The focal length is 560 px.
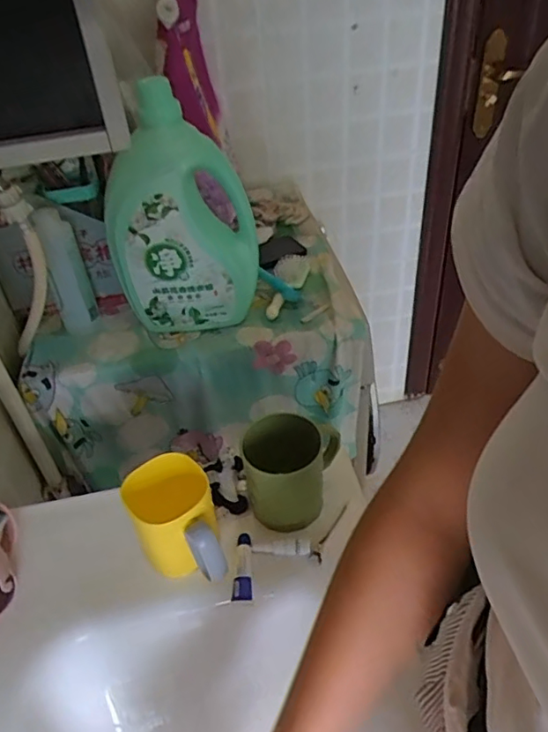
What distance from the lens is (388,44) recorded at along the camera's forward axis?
1162 millimetres

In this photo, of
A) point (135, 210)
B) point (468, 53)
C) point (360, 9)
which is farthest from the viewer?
point (468, 53)

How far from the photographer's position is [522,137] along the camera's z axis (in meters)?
0.21

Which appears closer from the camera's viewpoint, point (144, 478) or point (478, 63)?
point (144, 478)

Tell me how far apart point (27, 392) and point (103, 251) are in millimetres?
263

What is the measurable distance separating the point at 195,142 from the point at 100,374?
0.38 m

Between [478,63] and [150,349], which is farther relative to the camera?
[478,63]

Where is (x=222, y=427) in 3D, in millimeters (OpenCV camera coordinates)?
(-91, 108, 984)

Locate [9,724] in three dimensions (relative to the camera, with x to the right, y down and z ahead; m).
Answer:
(-0.244, 0.330, 0.513)

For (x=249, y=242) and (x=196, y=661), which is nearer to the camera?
(x=196, y=661)

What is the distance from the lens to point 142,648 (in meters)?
0.56

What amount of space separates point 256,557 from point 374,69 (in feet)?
3.49

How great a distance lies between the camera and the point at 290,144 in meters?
1.27

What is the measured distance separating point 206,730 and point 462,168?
52.57 inches

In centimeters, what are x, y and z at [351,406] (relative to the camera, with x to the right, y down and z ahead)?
(14.2, 7.3, 101.4)

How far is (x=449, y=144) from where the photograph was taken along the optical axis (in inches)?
53.94

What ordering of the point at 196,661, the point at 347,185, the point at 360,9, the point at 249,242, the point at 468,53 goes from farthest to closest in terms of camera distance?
the point at 347,185, the point at 468,53, the point at 360,9, the point at 249,242, the point at 196,661

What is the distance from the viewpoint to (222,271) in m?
0.86

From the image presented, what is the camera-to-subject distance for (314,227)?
3.827 ft

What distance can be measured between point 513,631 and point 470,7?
1.32 metres

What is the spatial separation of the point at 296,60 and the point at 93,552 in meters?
1.01

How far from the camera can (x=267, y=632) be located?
1.856 ft

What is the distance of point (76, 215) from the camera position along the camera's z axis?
0.90 m
